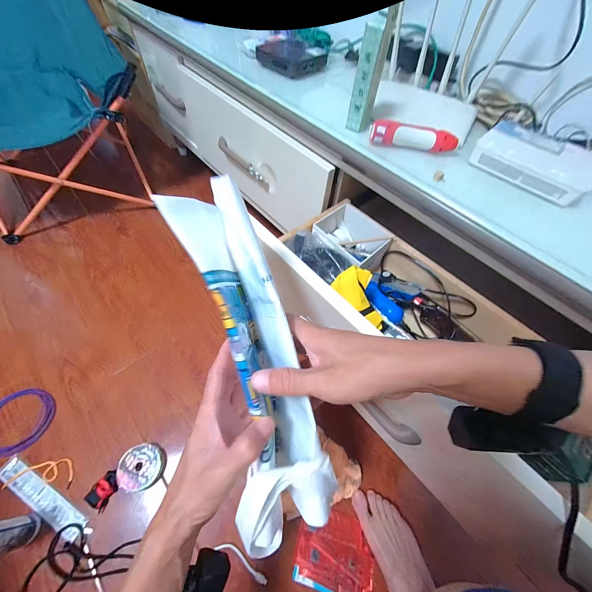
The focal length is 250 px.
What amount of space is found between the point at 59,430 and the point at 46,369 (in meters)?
0.158

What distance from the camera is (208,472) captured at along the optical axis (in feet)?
0.682

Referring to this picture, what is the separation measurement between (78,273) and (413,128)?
929mm

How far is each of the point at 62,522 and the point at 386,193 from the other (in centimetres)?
83.5

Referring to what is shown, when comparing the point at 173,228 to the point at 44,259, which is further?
the point at 44,259

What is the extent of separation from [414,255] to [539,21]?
15.74 inches

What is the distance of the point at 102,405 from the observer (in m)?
0.579

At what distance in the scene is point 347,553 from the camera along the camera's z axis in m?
0.463

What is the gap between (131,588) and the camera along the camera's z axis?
0.193m

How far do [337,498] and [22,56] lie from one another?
1.442 m

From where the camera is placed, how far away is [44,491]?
48.7cm

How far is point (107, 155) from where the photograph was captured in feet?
3.689

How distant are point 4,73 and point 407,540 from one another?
1.552m

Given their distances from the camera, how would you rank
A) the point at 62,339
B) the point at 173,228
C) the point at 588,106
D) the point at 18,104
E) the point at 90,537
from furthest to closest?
the point at 18,104 > the point at 62,339 > the point at 90,537 > the point at 588,106 > the point at 173,228

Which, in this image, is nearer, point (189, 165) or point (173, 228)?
point (173, 228)

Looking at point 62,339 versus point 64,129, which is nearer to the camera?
point 62,339

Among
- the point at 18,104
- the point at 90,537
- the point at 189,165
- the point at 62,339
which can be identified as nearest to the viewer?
the point at 90,537

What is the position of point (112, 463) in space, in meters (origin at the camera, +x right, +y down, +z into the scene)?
(-0.374, 0.342, 0.516)

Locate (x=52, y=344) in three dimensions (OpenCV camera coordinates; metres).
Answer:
(-0.622, 0.123, 0.648)

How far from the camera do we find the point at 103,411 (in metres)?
0.572

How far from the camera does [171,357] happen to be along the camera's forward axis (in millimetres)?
646

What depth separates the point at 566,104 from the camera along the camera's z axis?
426 mm

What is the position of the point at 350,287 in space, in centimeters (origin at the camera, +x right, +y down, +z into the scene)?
(8.2, -1.3, 38.3)
